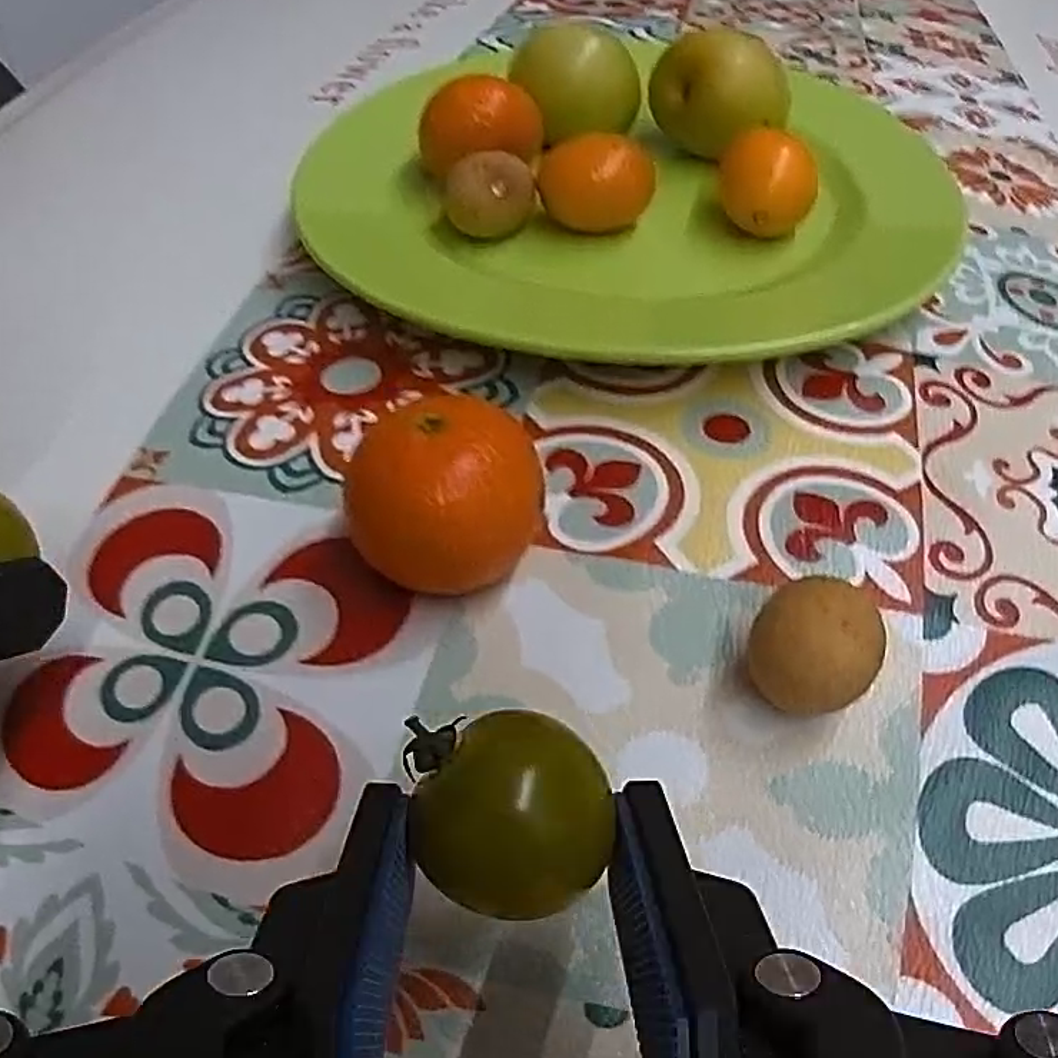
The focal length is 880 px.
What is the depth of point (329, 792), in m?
0.158
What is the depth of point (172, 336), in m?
0.248
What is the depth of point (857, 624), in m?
0.147
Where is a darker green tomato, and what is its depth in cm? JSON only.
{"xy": [516, 832], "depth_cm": 10.6}
